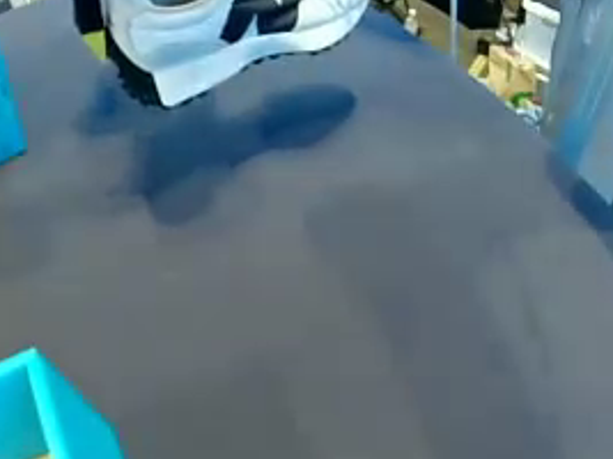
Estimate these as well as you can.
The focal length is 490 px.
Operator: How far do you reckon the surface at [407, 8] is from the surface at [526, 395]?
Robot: 241.9 centimeters
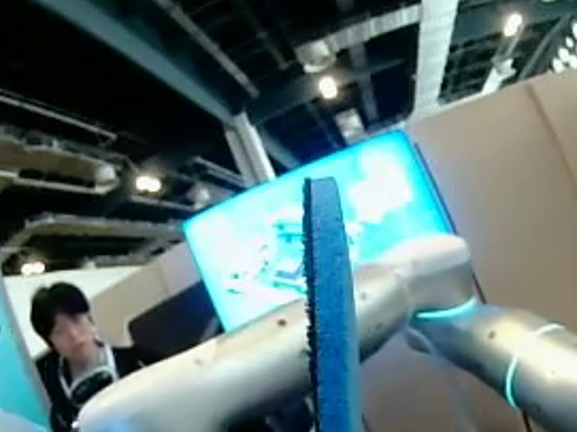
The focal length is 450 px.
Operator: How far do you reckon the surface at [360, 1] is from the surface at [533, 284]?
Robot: 439.8 centimeters
